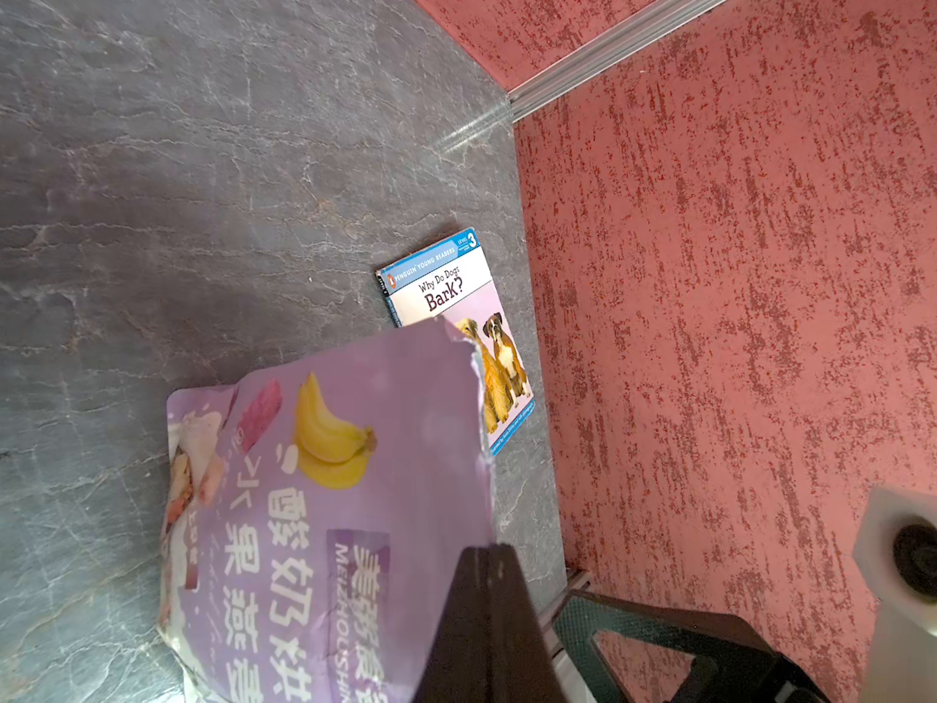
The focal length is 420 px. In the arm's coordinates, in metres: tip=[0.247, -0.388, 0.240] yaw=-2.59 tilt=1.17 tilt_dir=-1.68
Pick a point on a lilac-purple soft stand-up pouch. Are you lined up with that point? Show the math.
Lilac-purple soft stand-up pouch: at (330, 493)
Where the gripper would land, going straight down: (202, 532)
Gap right in the image ≈ -0.008 m, ignoring height (the point only appears right of the landing spot because of the viewpoint)
Gap up in the image ≈ 0.014 m
Image right, in the arm's axes = (cos(yaw), sin(yaw)) = (cos(-2.59), sin(-2.59)) = (-0.852, -0.524)
Image up, in the arm's axes = (-sin(yaw), cos(yaw)) = (0.524, -0.852)
Move = gap right × image right + gap up × image up = -0.008 × (-0.852, -0.524) + 0.014 × (0.524, -0.852) = (0.014, -0.008) m
Target = tip + move = (0.247, -0.388) + (0.014, -0.008) = (0.261, -0.396) m
Distance to move = √(0.014² + (-0.008)²) = 0.016 m
Lined up (within 0.02 m)? 0.016 < 0.02, so yes
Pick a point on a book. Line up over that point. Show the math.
Book: at (441, 282)
Where the gripper would land, going straight down: (202, 532)
Gap right in the image ≈ 0.212 m
Gap up in the image ≈ 0.208 m
Image right, in the arm's axes = (cos(yaw), sin(yaw)) = (cos(-2.59), sin(-2.59)) = (-0.852, -0.524)
Image up, in the arm's axes = (-sin(yaw), cos(yaw)) = (0.524, -0.852)
Move = gap right × image right + gap up × image up = 0.212 × (-0.852, -0.524) + 0.208 × (0.524, -0.852) = (-0.072, -0.288) m
Target = tip + move = (0.247, -0.388) + (-0.072, -0.288) = (0.175, -0.676) m
Distance to move = √((-0.072)² + (-0.288)²) = 0.297 m
Already lined up (within 0.02 m)? 0.297 ≥ 0.02, so no
